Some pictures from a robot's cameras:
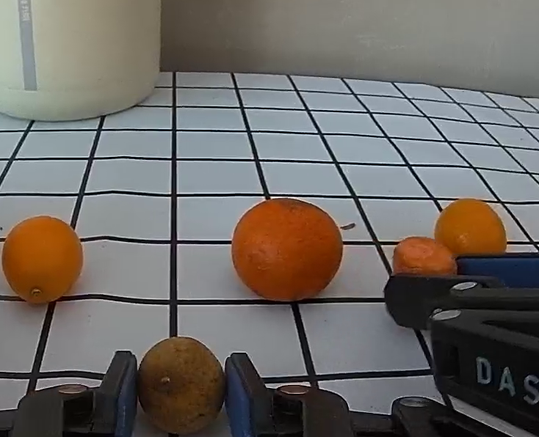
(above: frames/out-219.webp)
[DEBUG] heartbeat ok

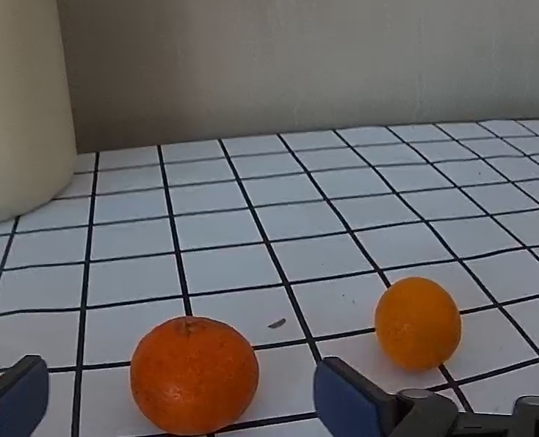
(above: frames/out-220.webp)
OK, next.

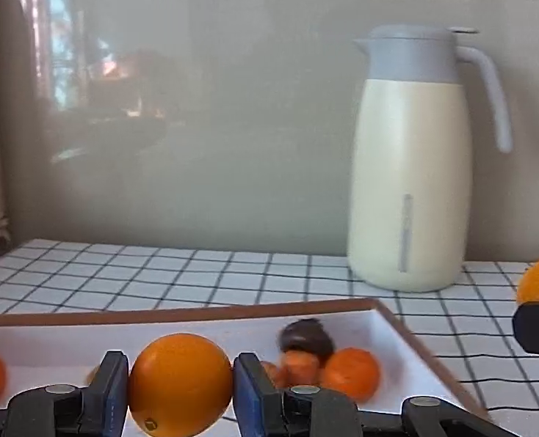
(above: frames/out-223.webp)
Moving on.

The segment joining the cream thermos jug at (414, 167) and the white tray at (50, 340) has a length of 37.4 cm.
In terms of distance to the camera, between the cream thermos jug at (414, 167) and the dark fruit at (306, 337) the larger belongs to the cream thermos jug.
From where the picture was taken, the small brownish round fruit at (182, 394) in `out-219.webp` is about 13.7 cm away.
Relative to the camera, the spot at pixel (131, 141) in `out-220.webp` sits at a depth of 45.0 cm.
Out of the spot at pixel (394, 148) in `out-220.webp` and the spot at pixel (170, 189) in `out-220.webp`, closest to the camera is the spot at pixel (170, 189) in `out-220.webp`.
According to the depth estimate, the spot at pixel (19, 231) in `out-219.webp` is 18.9 cm from the camera.
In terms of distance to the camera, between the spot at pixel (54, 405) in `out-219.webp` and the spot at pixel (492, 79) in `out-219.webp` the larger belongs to the spot at pixel (492, 79) in `out-219.webp`.
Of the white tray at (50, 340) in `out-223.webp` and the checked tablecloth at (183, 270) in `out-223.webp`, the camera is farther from the checked tablecloth.
